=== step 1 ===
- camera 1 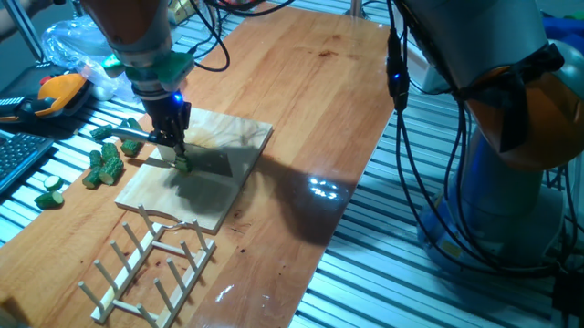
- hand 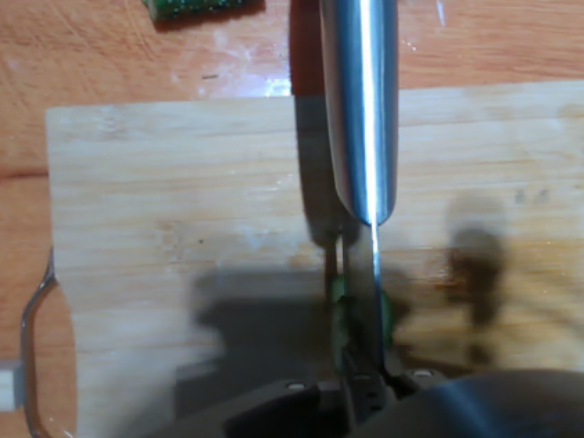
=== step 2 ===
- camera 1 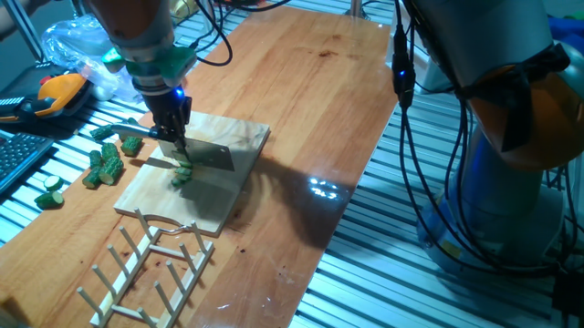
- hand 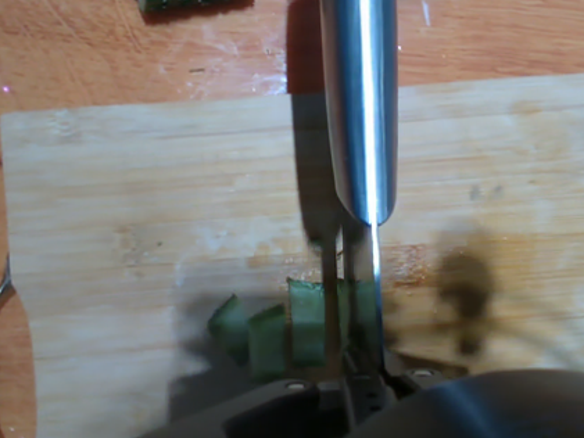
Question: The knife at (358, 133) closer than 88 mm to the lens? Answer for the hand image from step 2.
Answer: no

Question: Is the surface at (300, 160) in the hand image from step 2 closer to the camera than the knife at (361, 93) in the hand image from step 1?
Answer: no

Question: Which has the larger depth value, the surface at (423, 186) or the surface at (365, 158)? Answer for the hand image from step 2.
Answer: the surface at (423, 186)

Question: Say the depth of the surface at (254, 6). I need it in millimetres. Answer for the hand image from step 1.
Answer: approx. 300 mm

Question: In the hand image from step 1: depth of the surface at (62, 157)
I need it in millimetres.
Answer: approx. 281 mm

